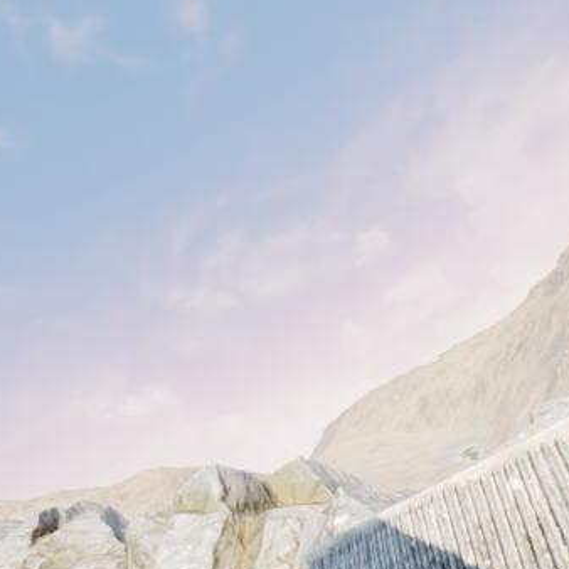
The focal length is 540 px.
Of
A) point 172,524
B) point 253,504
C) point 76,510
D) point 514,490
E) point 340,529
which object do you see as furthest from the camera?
point 76,510

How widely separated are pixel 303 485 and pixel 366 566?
93.7ft

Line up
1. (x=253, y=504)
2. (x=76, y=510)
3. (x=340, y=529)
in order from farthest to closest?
(x=76, y=510) > (x=253, y=504) > (x=340, y=529)

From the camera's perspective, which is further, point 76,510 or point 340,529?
point 76,510

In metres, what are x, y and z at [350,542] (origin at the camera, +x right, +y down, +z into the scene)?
(1.02, 4.01, 8.08)

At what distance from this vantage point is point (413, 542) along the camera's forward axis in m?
7.29

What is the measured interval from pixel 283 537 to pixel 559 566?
24687 mm

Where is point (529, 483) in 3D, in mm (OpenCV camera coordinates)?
(3029, 2499, 6548)

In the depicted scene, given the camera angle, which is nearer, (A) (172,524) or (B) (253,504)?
(A) (172,524)

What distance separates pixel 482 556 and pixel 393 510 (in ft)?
5.08

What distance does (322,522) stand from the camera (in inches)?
993

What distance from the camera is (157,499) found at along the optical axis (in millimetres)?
78122

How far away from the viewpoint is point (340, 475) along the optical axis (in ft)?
137

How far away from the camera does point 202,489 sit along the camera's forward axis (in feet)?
104

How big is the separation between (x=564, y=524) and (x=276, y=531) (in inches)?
986

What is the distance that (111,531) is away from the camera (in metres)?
33.7

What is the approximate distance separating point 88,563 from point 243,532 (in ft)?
31.6

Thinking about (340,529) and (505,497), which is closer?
(505,497)

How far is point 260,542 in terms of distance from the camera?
93.4 ft

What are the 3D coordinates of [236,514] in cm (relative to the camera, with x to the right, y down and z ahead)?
(-274, 1321, 3001)

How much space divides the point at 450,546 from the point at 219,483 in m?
26.7

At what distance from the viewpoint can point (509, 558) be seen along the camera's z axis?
6.22 m

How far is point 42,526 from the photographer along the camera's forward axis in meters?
36.6
